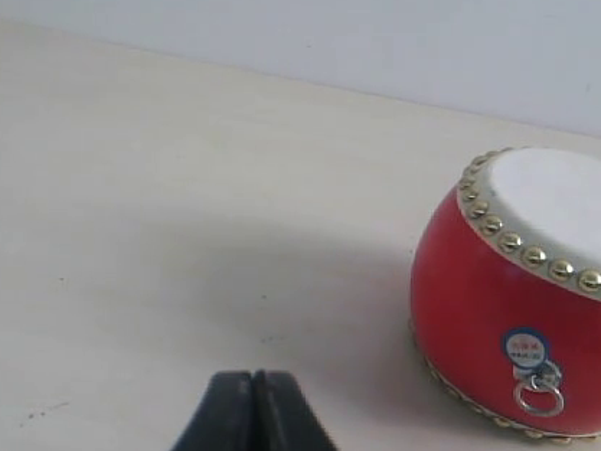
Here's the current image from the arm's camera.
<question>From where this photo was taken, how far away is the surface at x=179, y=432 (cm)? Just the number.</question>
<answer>32.1</answer>
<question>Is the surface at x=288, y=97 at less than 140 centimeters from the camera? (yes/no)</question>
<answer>Yes</answer>
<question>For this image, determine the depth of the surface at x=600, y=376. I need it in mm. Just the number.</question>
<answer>316</answer>
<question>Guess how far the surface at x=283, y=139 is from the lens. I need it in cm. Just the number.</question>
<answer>57.1</answer>
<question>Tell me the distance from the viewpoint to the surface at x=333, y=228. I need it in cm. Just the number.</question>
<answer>48.0</answer>
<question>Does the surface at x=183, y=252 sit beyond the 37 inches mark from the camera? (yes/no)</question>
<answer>No</answer>
